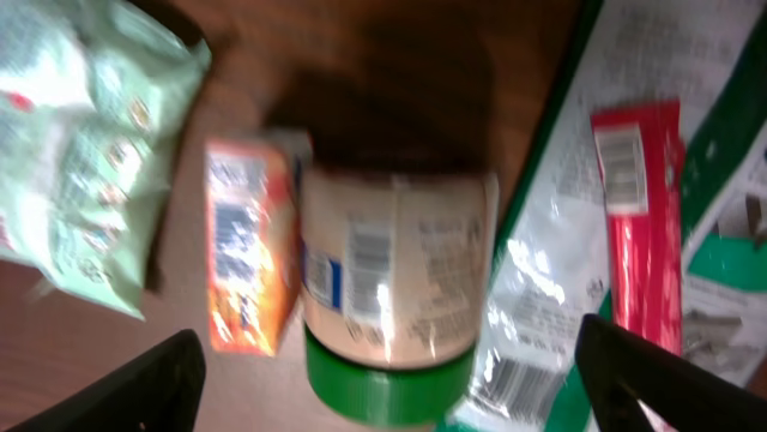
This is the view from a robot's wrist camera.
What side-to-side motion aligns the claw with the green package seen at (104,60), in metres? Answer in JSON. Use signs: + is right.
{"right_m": -0.096}
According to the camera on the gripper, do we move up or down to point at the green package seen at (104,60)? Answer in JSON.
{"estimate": "up"}
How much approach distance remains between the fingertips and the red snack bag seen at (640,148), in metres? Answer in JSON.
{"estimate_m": 0.072}
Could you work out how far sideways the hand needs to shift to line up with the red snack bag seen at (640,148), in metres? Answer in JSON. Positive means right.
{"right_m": 0.098}
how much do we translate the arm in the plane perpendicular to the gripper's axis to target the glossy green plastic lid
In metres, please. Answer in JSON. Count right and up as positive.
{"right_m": 0.002, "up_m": -0.032}
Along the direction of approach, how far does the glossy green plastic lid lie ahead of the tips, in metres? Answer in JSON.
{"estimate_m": 0.015}
